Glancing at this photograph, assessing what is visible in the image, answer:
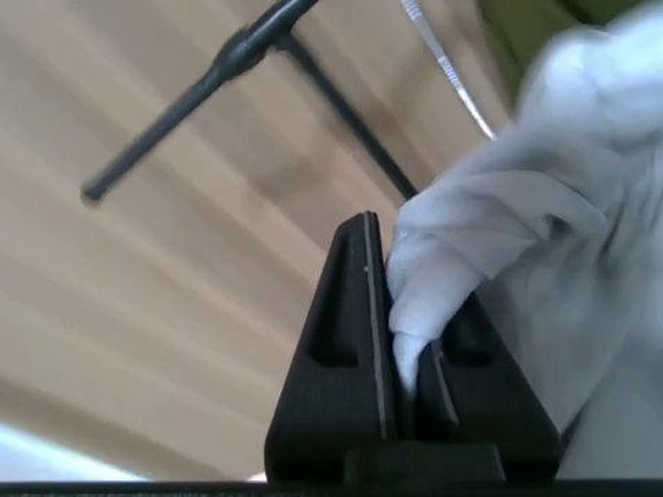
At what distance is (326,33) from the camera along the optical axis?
2.103ft

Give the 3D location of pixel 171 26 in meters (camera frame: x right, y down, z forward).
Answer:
(-0.214, -0.299, 0.610)

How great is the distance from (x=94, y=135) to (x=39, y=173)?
12.4 centimetres

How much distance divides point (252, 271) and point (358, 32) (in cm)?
48.2

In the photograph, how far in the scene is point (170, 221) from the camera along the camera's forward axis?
0.81 metres

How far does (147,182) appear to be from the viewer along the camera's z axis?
758mm

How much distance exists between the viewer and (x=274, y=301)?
95.9 cm

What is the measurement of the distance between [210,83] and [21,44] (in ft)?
1.22

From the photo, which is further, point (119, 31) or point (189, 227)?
point (189, 227)

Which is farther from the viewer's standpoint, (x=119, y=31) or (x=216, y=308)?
(x=216, y=308)

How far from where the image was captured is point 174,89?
666 mm

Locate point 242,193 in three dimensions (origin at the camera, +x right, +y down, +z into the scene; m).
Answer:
(-0.152, -0.095, 0.786)

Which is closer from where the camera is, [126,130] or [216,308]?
[126,130]

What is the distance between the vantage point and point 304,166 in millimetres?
759

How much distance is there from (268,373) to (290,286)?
0.988 ft

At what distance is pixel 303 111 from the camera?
702 millimetres

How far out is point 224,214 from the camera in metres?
0.81

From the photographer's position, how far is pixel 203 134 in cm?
71.1

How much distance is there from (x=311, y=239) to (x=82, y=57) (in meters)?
0.46

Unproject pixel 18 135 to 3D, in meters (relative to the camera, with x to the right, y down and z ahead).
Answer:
(-0.477, -0.172, 0.702)

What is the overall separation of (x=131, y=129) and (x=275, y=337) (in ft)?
1.78
